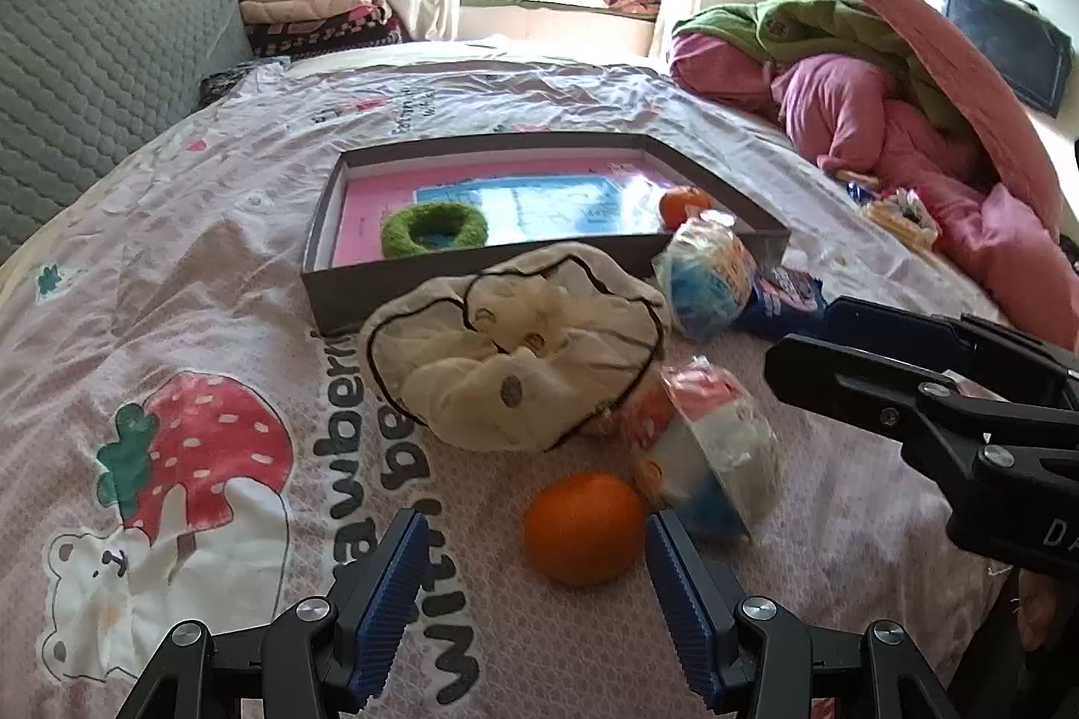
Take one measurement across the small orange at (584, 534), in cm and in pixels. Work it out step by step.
Physical span ≈ 3.7 cm
Edges: (584, 473), (584, 586)
Span in the image = 586 − 473 = 113 px
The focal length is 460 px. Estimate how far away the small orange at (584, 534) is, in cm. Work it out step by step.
Distance from the camera = focal length × physical span ÷ span in the image = 460 × 3.7 ÷ 113 = 15.1 cm
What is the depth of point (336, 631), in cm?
6.9
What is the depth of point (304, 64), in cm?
107.6
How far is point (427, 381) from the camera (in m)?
0.147
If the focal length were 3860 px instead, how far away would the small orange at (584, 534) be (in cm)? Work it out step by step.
Distance from the camera = focal length × physical span ÷ span in the image = 3860 × 3.7 ÷ 113 = 126.4 cm
